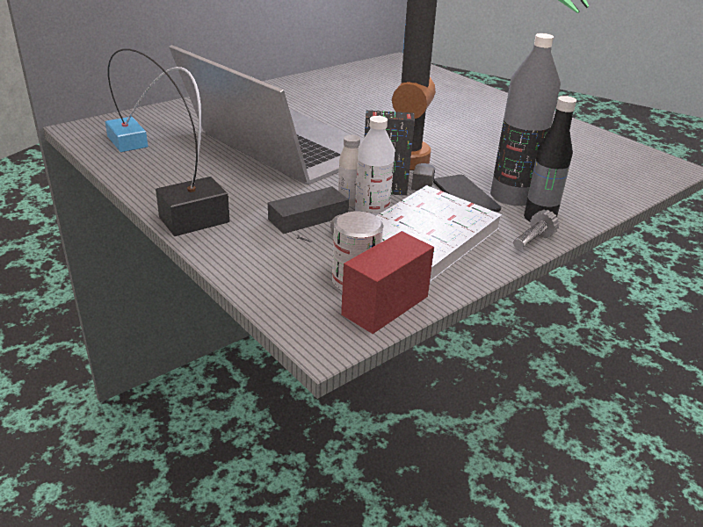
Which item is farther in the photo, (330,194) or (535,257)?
(330,194)

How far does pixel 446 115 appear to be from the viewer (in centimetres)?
168.5

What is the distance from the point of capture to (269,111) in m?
1.255

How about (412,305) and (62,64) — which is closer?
(412,305)

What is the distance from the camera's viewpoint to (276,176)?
1363 mm

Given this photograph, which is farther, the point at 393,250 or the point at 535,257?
the point at 535,257

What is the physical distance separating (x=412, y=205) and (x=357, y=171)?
0.386 ft

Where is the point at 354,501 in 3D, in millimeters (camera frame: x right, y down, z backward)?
(8, 613, -1739)

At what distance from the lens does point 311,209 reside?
1189 millimetres

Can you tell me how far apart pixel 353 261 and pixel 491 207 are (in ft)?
1.414

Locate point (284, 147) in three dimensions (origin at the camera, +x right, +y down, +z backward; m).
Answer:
(-0.129, -0.224, -1.303)

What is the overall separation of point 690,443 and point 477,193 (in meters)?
1.169

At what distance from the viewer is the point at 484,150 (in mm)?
1518

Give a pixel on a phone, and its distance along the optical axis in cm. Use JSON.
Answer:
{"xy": [466, 191], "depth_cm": 133.2}

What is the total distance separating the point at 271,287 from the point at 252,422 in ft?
3.288

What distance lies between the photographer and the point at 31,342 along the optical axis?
2188mm

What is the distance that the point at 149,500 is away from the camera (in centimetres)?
171.5

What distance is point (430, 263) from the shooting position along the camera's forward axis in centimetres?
100.8
